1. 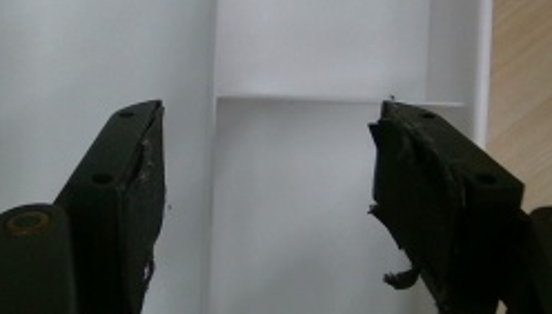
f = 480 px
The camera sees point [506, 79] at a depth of 0.174 m.
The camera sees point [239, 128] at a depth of 0.163 m.
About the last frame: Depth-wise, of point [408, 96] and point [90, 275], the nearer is point [90, 275].
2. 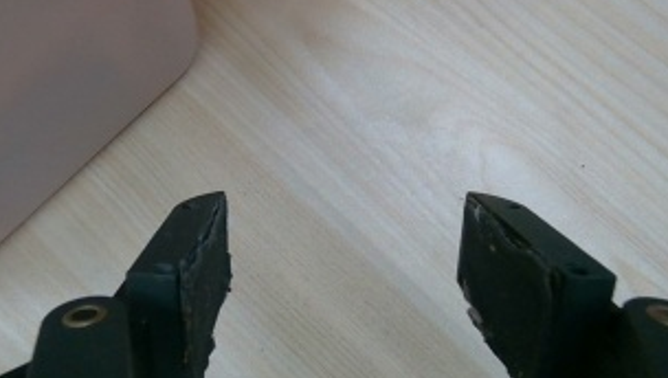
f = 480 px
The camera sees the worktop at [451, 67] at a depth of 0.206 m.
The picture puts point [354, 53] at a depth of 0.203 m.
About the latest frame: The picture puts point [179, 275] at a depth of 0.070 m.
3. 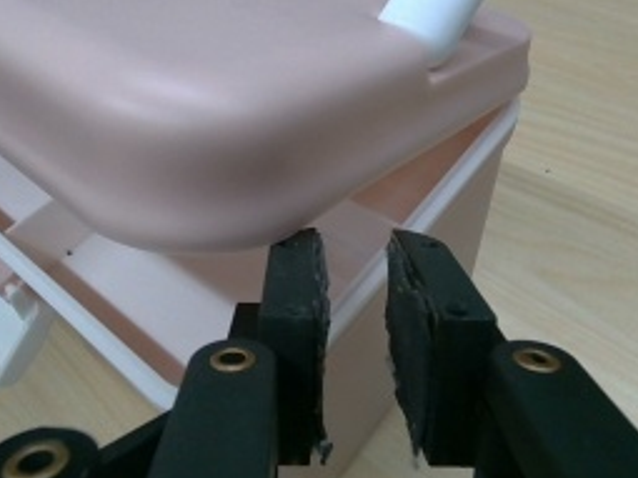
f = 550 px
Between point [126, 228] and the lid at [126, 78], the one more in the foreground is the lid at [126, 78].
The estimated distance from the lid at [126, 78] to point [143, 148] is 0.012 m.
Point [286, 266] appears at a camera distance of 0.090 m.
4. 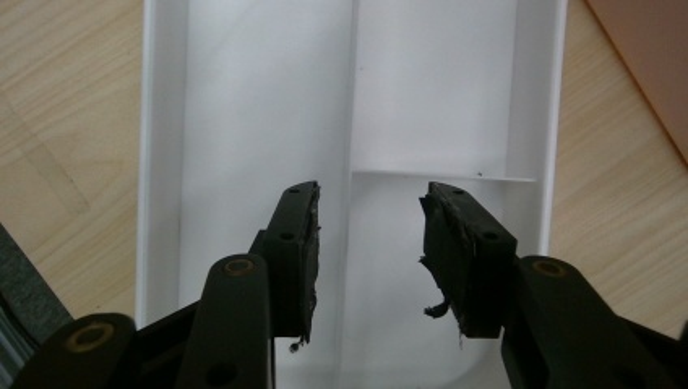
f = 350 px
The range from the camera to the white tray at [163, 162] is 0.145 m.
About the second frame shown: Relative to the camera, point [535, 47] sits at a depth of 0.211 m.
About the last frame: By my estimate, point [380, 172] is 0.161 m from the camera.
